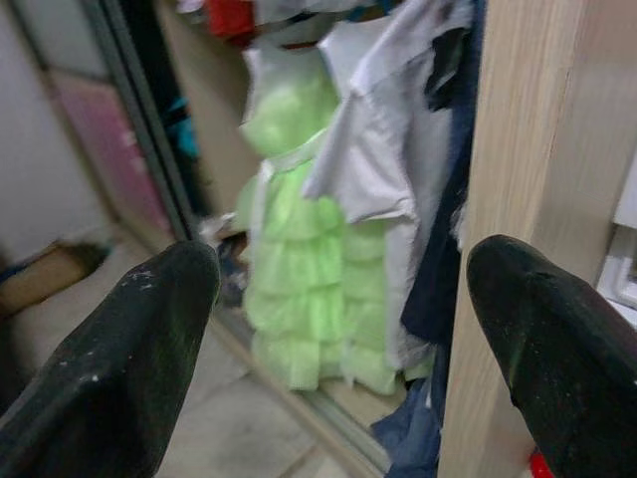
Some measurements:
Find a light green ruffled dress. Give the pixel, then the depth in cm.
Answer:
(299, 299), 73.4 cm
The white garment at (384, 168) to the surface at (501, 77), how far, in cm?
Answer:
Approximately 24.4 cm.
